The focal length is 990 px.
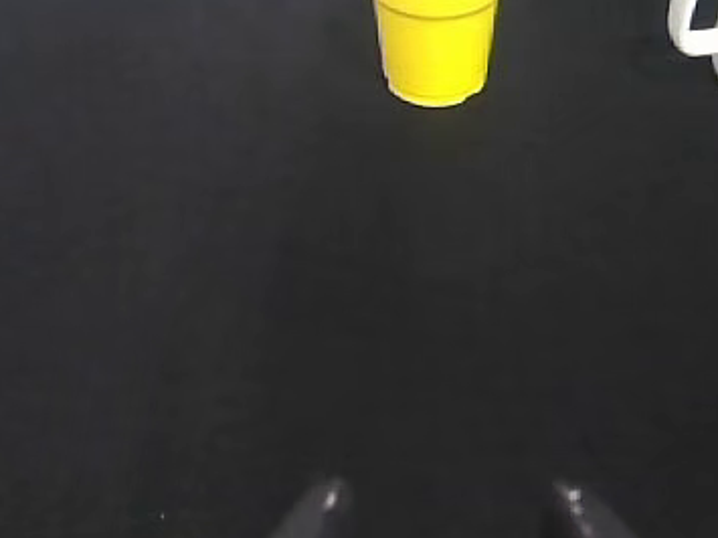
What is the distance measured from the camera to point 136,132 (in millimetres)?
457

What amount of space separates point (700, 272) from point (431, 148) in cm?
12.9

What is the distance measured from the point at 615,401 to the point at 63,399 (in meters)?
0.194

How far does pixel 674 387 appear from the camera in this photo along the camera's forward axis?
34.5 cm

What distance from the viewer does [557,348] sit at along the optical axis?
1.179ft

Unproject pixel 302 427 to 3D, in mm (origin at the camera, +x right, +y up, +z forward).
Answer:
(-19, -55, 343)

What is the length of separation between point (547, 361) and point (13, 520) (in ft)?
0.613

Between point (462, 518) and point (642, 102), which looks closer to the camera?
point (462, 518)

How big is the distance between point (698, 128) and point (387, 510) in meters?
0.233

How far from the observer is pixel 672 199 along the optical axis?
0.408m

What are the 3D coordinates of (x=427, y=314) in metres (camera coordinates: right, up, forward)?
(0.026, -0.017, 0.374)

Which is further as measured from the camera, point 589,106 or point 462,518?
point 589,106

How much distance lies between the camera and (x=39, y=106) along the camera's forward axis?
1.556 ft

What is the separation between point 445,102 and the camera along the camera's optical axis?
460 millimetres

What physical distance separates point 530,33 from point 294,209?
164 mm

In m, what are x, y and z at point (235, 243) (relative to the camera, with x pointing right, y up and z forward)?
(-0.050, 0.010, 0.406)

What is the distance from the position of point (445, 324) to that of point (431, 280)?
23mm

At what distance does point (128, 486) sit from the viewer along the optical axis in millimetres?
332

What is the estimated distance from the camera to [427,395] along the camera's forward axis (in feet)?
1.146

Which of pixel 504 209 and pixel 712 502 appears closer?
pixel 712 502

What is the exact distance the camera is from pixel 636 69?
1.541 ft
